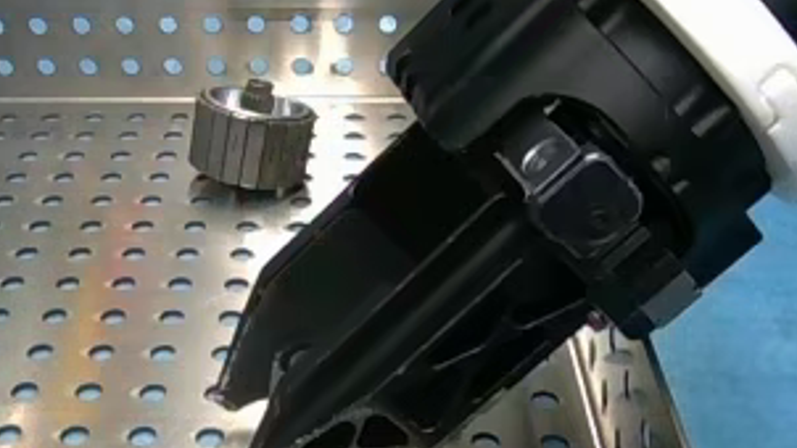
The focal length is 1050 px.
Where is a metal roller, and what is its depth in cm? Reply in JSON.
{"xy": [254, 133], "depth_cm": 30.0}
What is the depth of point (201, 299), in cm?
27.7
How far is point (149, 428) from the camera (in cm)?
23.9
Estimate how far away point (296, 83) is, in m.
0.362
